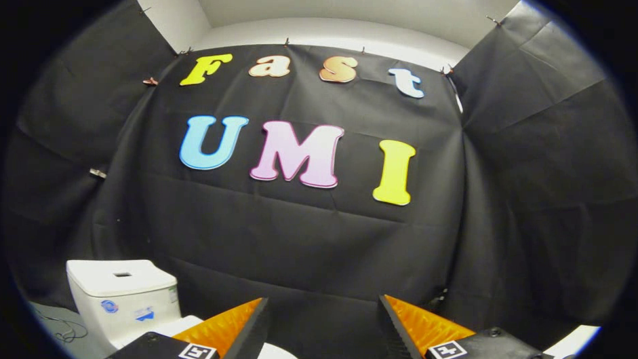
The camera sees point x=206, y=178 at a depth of 85.8 cm.
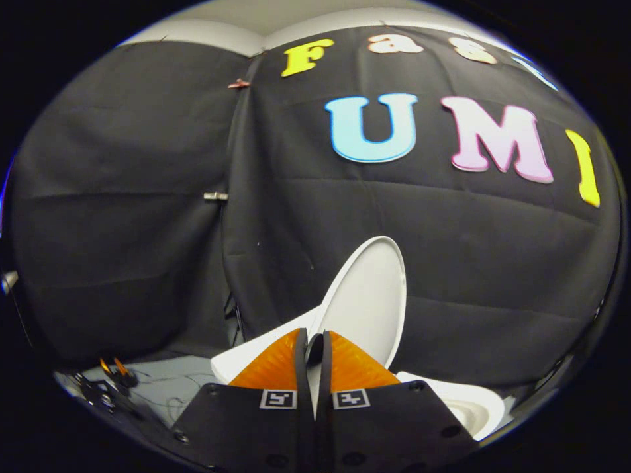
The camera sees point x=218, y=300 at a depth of 99.1 cm.
